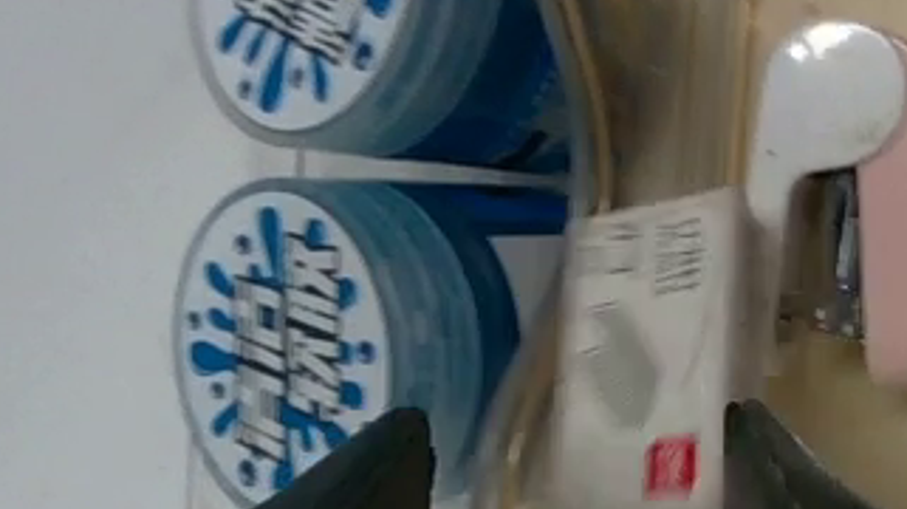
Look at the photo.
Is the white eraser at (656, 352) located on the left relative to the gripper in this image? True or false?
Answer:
False
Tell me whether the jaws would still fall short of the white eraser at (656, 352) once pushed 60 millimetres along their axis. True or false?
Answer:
False
